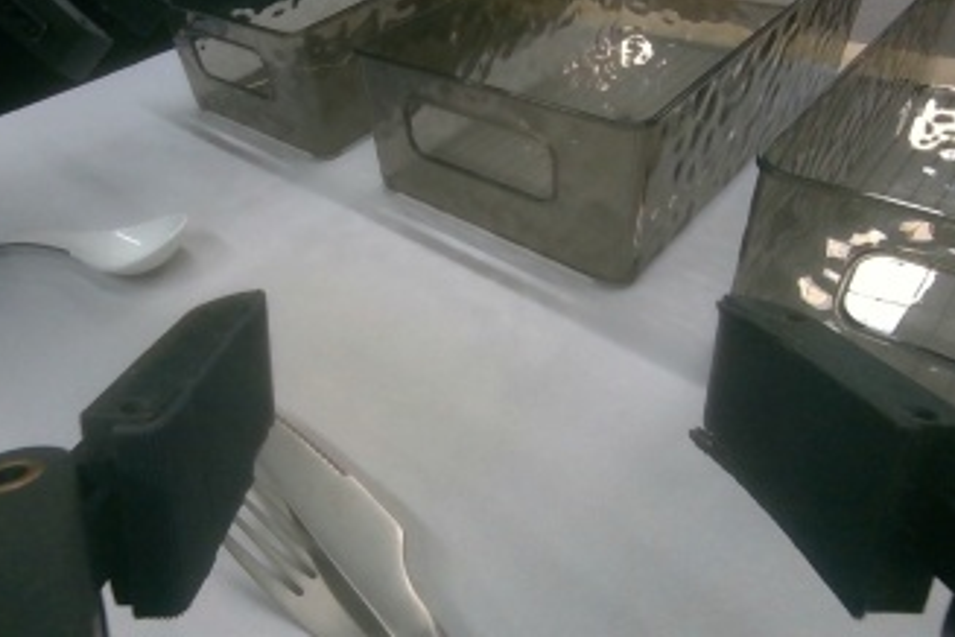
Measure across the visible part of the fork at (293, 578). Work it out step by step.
Real size ≈ 1.9 cm
Opposite edges: (272, 597), (323, 553)
Size in the image = √((323 - 272)² + (597 - 553)²) = 67 px
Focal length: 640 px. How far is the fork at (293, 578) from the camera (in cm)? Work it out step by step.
Depth = focal length × real size / size in the image = 640 × 1.9 / 67 = 18.1 cm
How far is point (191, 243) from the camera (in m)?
0.329
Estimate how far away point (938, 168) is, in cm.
30.5
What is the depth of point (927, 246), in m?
0.169
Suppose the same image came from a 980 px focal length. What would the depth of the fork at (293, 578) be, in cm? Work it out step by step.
Depth = focal length × real size / size in the image = 980 × 1.9 / 67 = 27.8 cm
